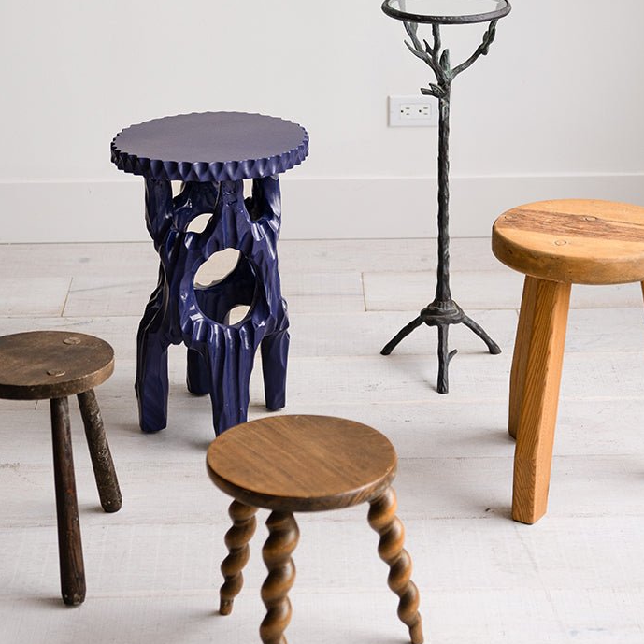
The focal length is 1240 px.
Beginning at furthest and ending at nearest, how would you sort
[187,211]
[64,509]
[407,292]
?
[407,292]
[187,211]
[64,509]

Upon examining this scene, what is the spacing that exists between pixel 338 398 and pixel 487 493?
1.38ft

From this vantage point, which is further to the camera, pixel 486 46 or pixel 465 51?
pixel 465 51

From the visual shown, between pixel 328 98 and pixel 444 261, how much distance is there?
2.63 feet

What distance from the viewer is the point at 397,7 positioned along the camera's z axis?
225 centimetres

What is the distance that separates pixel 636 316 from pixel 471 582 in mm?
1041

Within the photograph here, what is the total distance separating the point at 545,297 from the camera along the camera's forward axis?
73.2 inches

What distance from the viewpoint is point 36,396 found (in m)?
1.72

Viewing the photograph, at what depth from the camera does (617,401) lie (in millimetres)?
2284

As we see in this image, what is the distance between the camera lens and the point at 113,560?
1851 millimetres

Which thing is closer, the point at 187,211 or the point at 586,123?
the point at 187,211

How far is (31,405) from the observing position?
7.60 ft

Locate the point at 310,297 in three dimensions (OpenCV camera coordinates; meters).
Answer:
(-0.03, -0.05, 2.79)

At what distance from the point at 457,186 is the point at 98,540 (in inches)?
60.9

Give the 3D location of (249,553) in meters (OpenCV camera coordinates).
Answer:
(-0.10, 0.31, 1.69)

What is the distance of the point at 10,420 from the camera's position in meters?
2.25

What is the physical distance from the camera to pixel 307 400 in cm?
232

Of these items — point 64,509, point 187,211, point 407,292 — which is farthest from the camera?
point 407,292

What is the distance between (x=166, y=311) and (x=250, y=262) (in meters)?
0.17

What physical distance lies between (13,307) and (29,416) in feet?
1.75

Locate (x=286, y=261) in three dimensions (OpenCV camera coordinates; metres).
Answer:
(-0.09, -0.15, 3.00)

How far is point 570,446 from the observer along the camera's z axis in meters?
2.14

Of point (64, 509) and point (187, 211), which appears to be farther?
point (187, 211)
